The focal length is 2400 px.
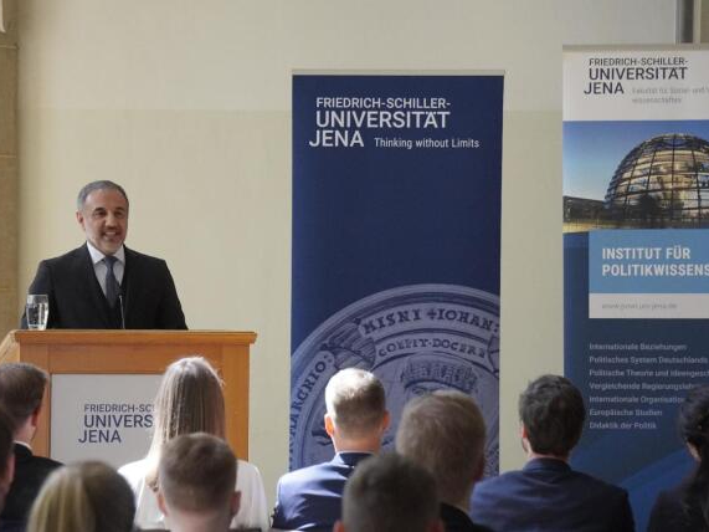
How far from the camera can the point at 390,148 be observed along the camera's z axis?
10.1 m

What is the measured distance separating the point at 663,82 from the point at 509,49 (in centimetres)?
389

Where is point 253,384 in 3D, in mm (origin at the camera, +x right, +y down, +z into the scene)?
(-603, 711, 14403)

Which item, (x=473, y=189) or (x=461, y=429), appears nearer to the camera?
(x=461, y=429)

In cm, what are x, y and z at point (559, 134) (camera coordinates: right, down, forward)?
(120, -77, 1415)

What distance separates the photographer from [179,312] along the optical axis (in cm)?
995

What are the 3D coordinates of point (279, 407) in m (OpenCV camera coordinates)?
(-0.45, 0.84, 14.35)

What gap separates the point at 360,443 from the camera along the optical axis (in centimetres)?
694

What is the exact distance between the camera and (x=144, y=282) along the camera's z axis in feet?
32.2

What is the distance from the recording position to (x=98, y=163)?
1452cm

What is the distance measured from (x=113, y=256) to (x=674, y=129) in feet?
8.16

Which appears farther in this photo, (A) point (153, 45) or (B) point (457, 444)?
(A) point (153, 45)

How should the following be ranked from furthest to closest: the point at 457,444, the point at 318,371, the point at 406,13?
1. the point at 406,13
2. the point at 318,371
3. the point at 457,444

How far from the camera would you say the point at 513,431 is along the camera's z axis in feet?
46.5

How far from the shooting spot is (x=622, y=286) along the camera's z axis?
10390 mm

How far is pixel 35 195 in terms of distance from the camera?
14556 millimetres

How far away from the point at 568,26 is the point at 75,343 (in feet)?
22.3

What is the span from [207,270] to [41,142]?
4.19 ft

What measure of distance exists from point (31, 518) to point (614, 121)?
6.39m

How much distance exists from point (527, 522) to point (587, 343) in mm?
4088

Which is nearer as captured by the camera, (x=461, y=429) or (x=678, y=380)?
(x=461, y=429)

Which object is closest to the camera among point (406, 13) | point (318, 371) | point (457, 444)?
point (457, 444)

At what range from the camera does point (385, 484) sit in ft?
14.0
